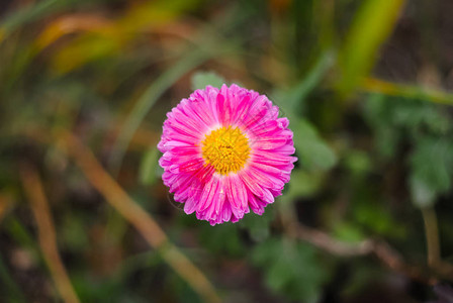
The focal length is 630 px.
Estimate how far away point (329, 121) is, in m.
0.29
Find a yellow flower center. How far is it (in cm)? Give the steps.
Position in the image: (225, 149)
Endpoints: (202, 141), (247, 158)
Span in pixels = √((247 − 202)² + (158 − 141)²) = 48 px
True span ≈ 1.5 cm
Depth = focal length × true span ÷ span in pixels = 630 × 1.5 ÷ 48 = 19.7 cm
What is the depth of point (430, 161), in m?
0.25
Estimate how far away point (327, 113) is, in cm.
28.7
